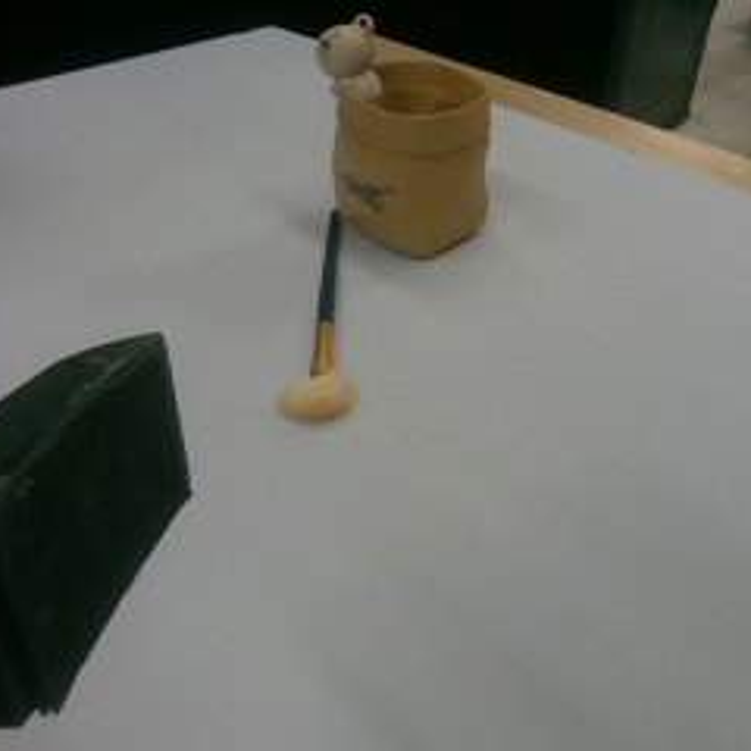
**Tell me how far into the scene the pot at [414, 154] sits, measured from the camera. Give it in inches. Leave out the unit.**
12.5

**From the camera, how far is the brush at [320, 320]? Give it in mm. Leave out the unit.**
308

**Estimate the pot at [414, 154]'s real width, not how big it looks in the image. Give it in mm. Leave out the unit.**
75

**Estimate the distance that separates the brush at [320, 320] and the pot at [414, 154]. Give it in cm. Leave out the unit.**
9.0

